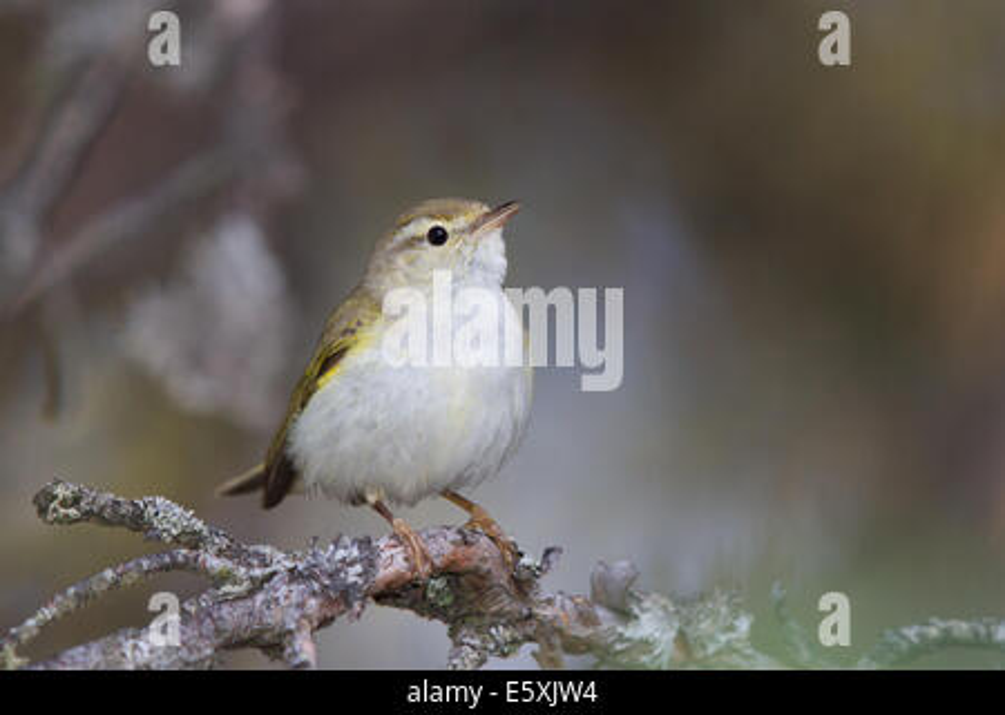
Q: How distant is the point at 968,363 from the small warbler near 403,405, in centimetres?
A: 11.1
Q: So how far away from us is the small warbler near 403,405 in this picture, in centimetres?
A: 27.5
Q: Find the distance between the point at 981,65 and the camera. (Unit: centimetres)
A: 31.4
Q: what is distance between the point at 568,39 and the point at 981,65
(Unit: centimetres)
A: 8.9
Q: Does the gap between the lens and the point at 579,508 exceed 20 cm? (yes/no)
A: Yes
